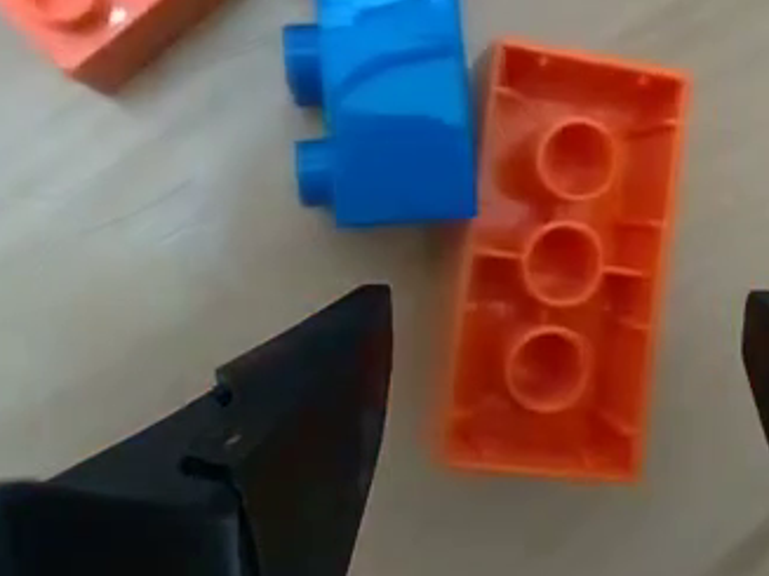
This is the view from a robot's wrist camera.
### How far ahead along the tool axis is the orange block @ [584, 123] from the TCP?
1.3 cm

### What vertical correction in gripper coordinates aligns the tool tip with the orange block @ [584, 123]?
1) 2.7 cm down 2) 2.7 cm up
2

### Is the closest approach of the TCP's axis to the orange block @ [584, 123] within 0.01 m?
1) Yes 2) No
2

